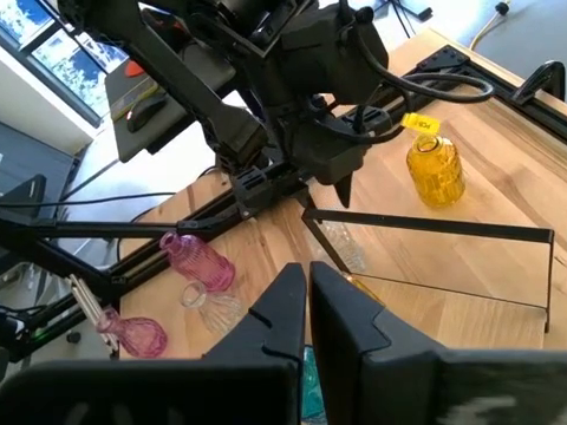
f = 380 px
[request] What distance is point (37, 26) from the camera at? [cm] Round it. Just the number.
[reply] 304
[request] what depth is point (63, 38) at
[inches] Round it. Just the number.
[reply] 123
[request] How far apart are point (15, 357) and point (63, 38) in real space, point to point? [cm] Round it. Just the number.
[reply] 324
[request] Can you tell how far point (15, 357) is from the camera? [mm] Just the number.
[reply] 749
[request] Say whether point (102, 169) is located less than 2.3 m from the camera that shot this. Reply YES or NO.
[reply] NO
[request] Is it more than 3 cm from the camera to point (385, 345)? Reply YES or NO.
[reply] YES
